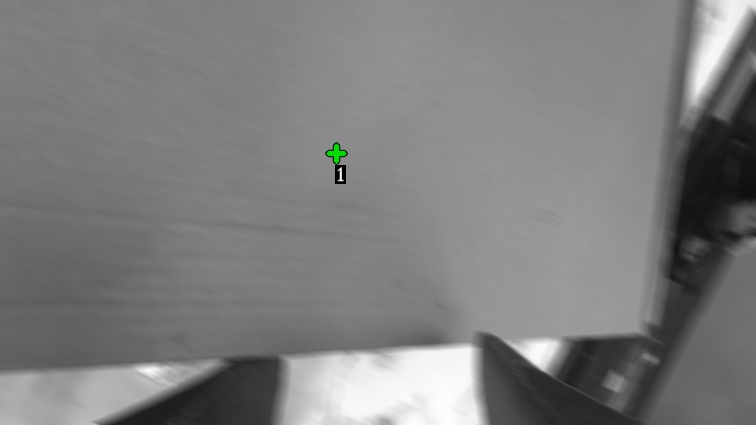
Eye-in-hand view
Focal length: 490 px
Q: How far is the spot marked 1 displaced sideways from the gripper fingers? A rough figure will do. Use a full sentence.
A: Measured sideways from the fingers, the position of the spot marked 1 is 1 cm to the left.
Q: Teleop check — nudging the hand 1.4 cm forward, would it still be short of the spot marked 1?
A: yes
